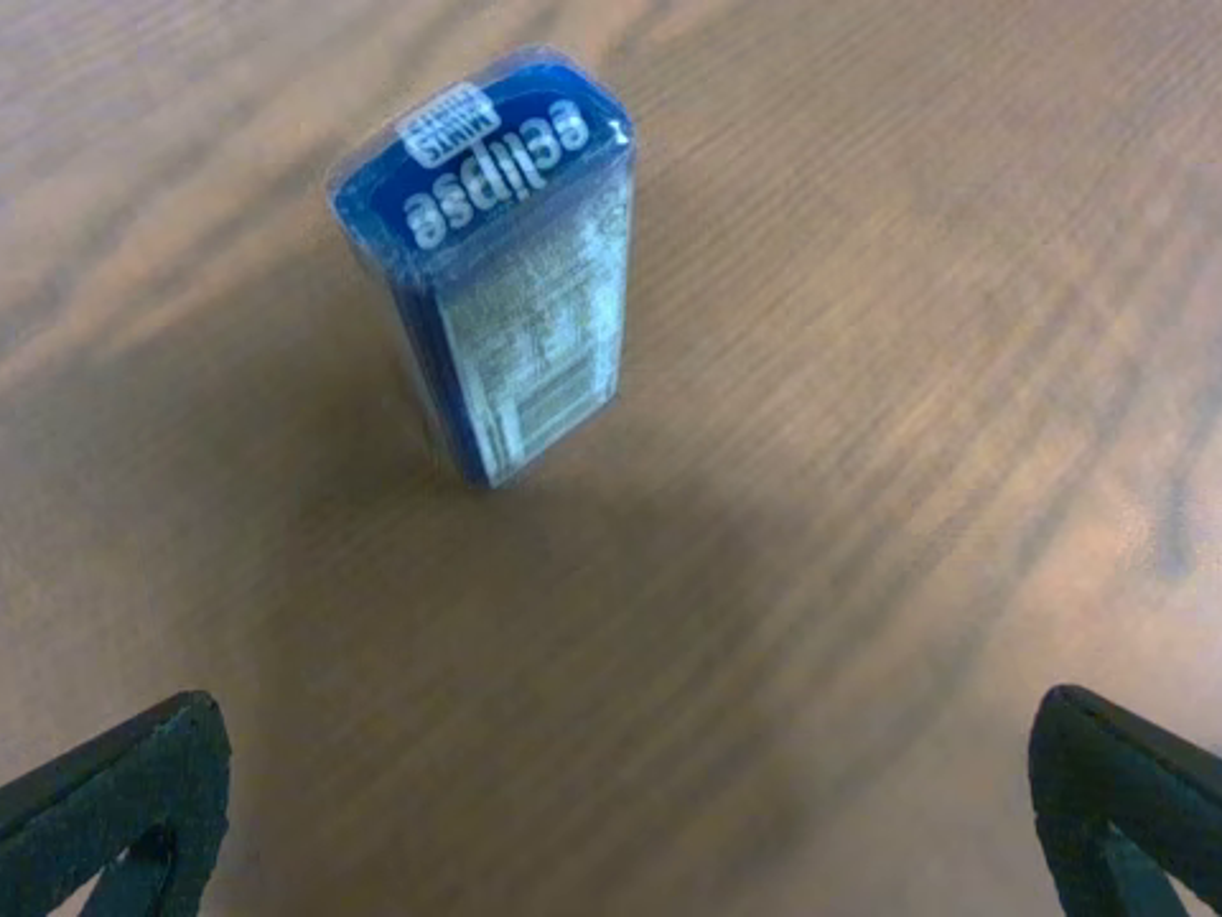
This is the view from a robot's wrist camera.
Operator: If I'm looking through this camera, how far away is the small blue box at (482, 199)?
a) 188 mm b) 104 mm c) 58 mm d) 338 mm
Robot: b)
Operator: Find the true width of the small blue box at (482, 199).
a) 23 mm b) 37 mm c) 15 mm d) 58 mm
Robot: b)
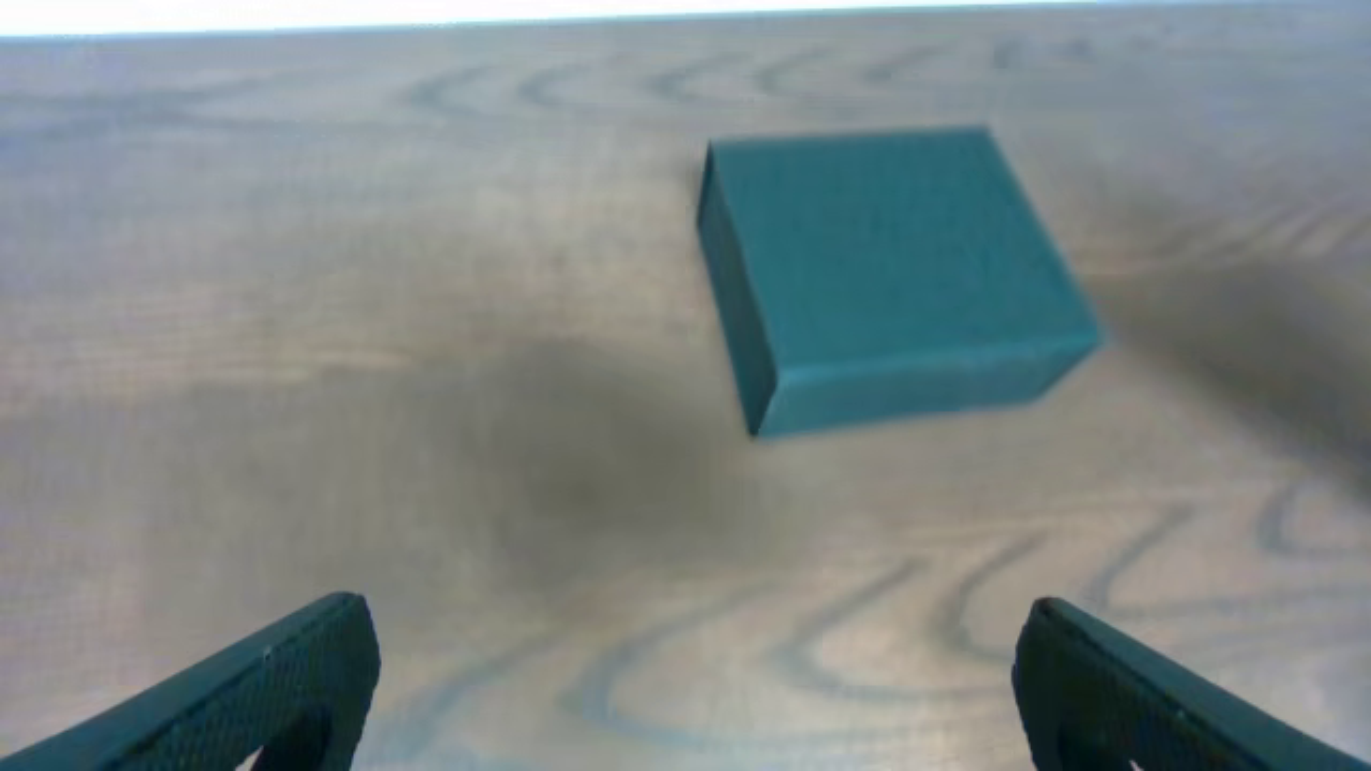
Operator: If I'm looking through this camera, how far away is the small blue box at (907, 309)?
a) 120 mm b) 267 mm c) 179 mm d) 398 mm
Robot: d)
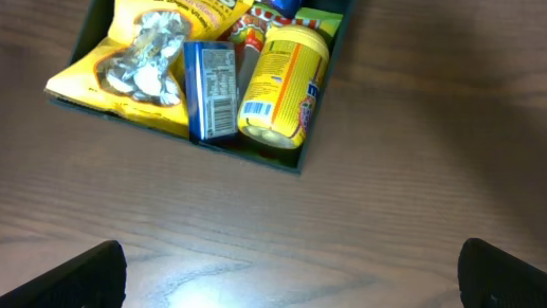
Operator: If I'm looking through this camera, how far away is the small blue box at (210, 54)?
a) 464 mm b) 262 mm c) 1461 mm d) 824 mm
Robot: b)
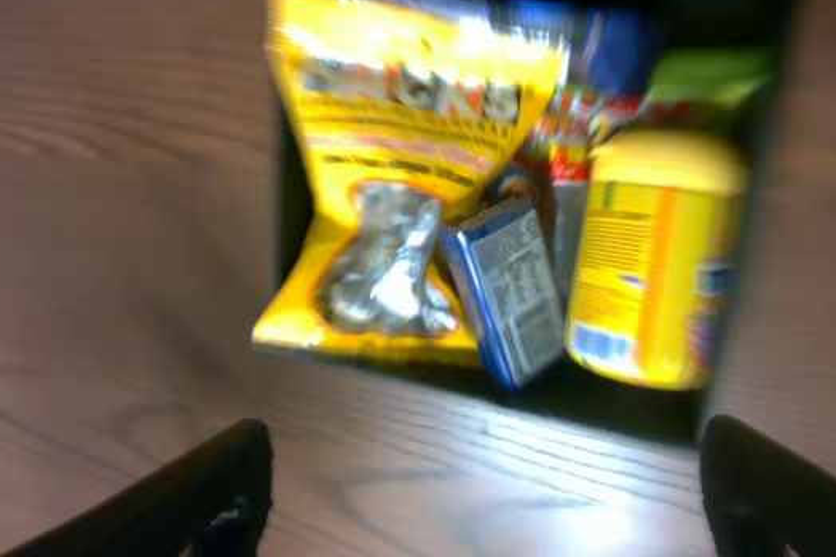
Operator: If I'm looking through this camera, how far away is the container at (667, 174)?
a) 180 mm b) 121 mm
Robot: a)
